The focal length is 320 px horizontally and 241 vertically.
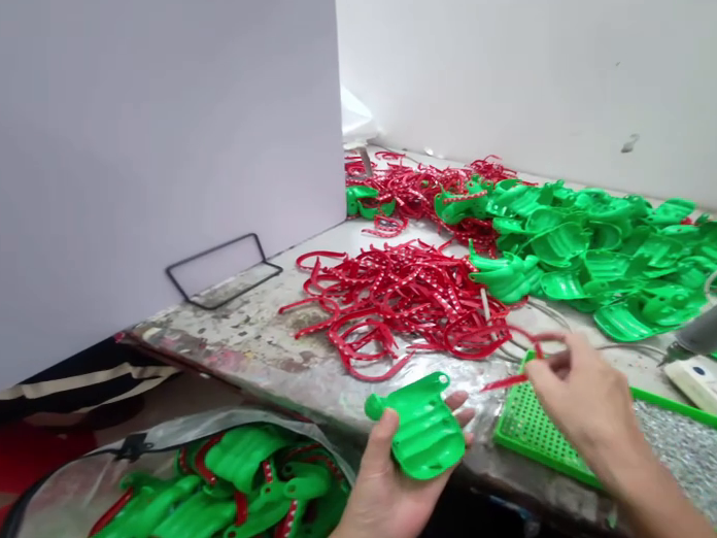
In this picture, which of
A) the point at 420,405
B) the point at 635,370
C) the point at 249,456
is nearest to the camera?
the point at 420,405

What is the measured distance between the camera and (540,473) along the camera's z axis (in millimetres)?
301

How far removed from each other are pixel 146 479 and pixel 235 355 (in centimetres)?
28.2

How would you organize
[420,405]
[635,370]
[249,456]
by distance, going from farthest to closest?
[249,456], [635,370], [420,405]

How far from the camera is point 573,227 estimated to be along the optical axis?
558 millimetres

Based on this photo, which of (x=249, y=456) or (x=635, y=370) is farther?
(x=249, y=456)

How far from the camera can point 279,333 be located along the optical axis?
19.15 inches

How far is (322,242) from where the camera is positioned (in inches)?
27.42

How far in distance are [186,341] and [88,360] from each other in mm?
287

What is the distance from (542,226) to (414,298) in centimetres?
33.6

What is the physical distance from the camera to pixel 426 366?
16.54 inches

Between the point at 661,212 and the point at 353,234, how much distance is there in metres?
0.779

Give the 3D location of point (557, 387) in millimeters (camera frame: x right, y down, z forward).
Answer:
(157, 126, 229)

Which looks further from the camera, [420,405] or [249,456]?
[249,456]

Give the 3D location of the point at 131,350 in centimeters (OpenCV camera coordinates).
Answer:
(-38.9, 19.1, 65.5)

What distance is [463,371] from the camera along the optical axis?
413 mm

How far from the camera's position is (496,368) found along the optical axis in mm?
410

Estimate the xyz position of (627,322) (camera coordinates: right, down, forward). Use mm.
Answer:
(429, 115, 445)

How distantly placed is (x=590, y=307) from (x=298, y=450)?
1.804 ft

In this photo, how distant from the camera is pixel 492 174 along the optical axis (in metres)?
1.048

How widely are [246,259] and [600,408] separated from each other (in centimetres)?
55.7

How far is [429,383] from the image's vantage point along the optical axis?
0.337 m
